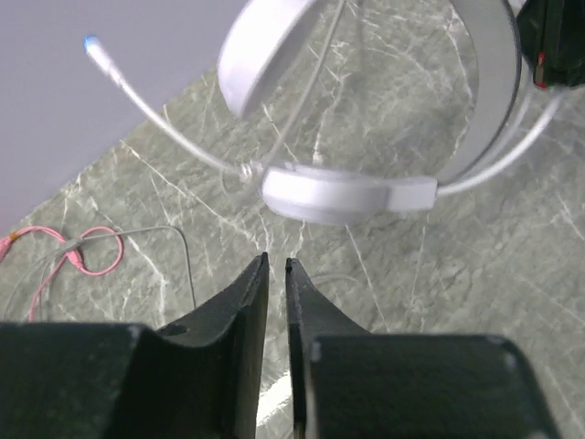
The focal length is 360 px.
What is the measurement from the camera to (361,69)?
533 millimetres

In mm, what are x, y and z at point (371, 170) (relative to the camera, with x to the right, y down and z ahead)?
(105, -67, 467)

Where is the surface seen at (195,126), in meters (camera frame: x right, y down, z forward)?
(-0.152, -0.150, 0.563)

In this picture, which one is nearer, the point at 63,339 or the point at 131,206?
the point at 63,339

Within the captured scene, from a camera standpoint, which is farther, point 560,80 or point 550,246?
point 550,246

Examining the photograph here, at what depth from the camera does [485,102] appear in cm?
24.6

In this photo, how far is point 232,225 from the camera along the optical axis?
0.48 metres

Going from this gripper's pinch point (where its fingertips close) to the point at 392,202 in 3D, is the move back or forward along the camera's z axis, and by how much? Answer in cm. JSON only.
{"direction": "forward", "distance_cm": 9.4}

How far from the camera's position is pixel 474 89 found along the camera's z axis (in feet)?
1.57

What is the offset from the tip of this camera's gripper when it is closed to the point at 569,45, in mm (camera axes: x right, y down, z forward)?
(150, -109, 34)

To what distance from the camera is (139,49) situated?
518 mm

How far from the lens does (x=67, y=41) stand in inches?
17.90

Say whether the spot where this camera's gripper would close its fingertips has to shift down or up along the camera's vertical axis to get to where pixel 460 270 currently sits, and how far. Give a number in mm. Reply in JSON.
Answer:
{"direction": "down", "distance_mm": 36}

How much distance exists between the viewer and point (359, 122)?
0.50m

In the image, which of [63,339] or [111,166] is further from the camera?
[111,166]

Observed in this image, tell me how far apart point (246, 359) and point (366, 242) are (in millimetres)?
352

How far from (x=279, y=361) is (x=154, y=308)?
18.0cm

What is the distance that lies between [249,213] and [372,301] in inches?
7.67

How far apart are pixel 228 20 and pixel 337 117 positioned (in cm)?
25.2

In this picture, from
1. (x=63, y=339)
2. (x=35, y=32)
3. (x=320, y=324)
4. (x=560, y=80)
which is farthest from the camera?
(x=35, y=32)

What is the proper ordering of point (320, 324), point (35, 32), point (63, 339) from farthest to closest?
point (35, 32)
point (320, 324)
point (63, 339)

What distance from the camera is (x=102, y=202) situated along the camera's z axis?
548 mm

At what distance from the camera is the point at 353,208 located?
22.8 centimetres

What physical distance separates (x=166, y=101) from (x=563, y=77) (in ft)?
1.82

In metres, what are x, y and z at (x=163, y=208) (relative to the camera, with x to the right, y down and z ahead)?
(-0.186, -0.020, 0.518)

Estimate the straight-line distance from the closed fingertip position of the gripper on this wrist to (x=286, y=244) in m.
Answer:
0.30
